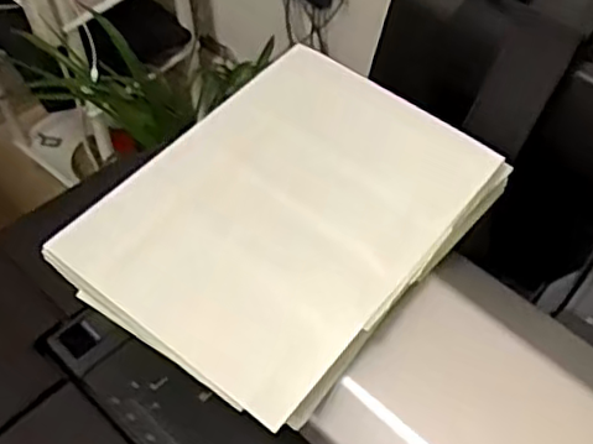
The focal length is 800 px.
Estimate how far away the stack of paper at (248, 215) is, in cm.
60.8
